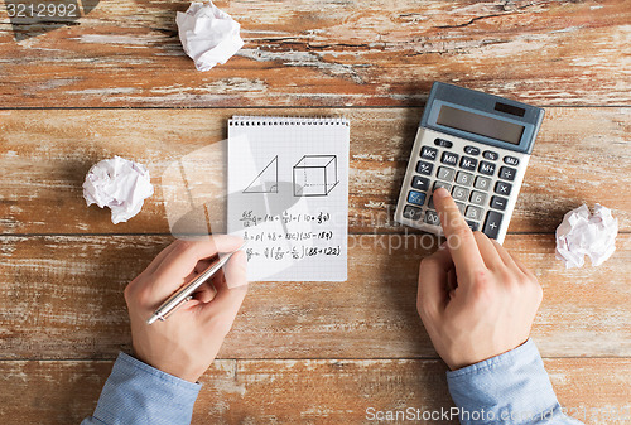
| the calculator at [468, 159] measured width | 10 centimeters |
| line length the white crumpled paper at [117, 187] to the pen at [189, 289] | 12 centimeters |
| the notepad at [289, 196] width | 11 centimeters |
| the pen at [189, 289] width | 1 centimeter |
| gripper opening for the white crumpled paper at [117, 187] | 6 centimeters |
